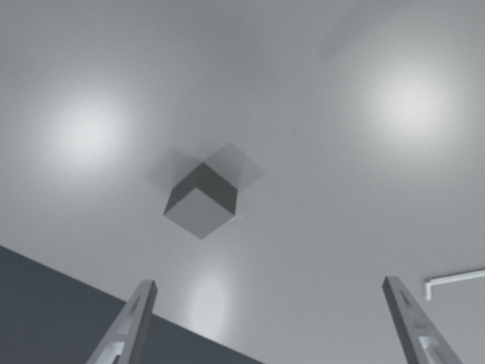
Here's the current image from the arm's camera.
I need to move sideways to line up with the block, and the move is 1.6 in to the left.
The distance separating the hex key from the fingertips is 9.0 in.
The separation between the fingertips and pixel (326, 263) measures 6.2 in.
